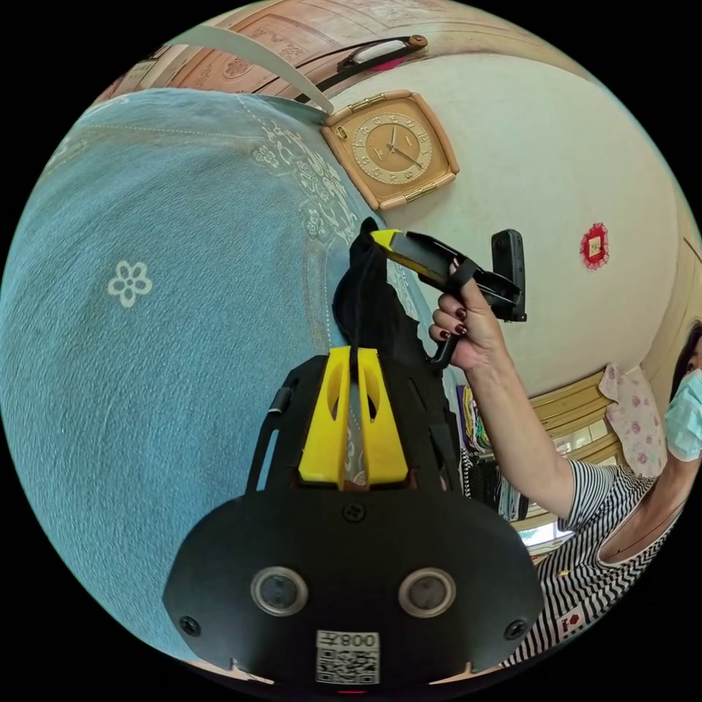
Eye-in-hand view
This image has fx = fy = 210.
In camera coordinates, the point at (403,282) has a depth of 59.6 centimeters.
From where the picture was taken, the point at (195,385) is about 7.7 centimeters away.
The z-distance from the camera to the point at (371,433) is 7.3 centimeters.
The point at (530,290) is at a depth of 77.2 centimeters.
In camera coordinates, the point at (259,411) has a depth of 10.3 centimeters.
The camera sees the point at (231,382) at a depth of 9.3 centimeters.
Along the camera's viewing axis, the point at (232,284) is 10.8 centimeters out.
